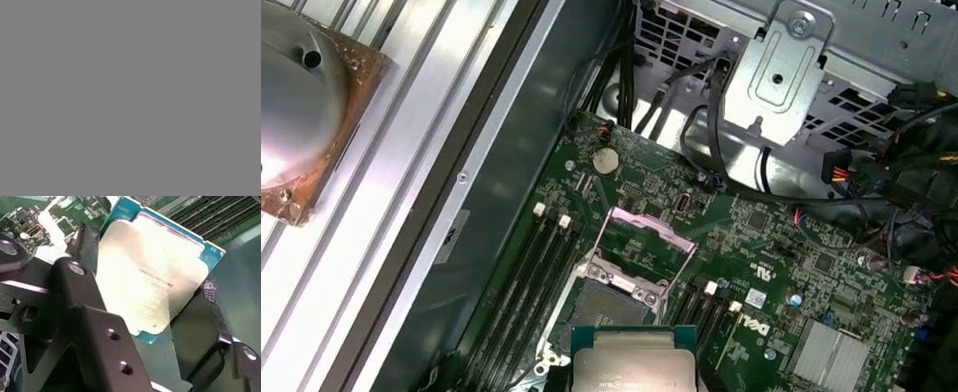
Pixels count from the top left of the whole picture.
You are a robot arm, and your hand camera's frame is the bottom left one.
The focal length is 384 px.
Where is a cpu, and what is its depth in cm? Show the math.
Pixel: (160, 271)
Opposite edges: (97, 246), (190, 299)
Span in pixels = √((190 - 97)² + (299 - 246)²) = 107 px
Physical span ≈ 4.3 cm
Distance = focal length · physical span / span in pixels = 384 · 4.3 / 107 = 15.4 cm
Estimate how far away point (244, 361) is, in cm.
11.5
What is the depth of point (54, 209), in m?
0.314
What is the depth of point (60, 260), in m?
0.113
